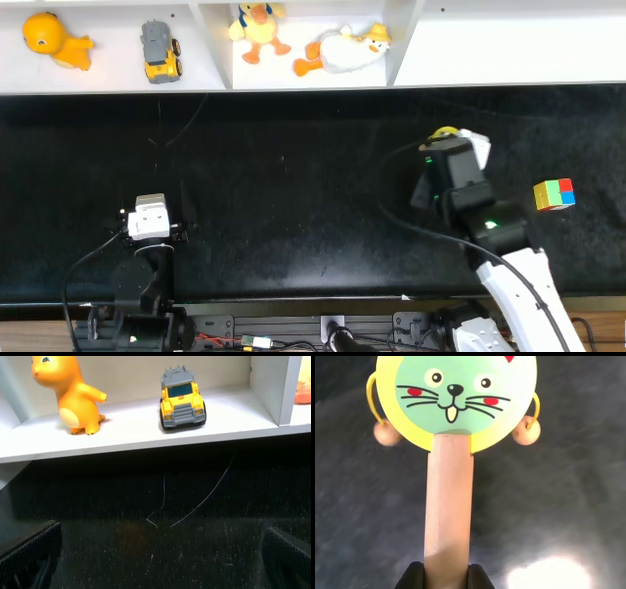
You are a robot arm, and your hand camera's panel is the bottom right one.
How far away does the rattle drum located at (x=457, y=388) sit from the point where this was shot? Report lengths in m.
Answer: The depth of the rattle drum located at (x=457, y=388) is 0.083 m.
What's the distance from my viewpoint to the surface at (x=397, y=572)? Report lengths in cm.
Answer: From where the picture was taken, the surface at (x=397, y=572) is about 22.5 cm away.
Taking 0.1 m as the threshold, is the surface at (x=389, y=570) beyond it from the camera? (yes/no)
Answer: Yes.
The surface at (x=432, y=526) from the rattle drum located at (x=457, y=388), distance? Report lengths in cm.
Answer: The straight-line distance between the surface at (x=432, y=526) and the rattle drum located at (x=457, y=388) is 4.3 cm.
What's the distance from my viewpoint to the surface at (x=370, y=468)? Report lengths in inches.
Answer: From the lens, the surface at (x=370, y=468) is about 9.3 in away.
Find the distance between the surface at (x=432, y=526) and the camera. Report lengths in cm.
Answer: Seen from the camera, the surface at (x=432, y=526) lies at a depth of 8.6 cm.
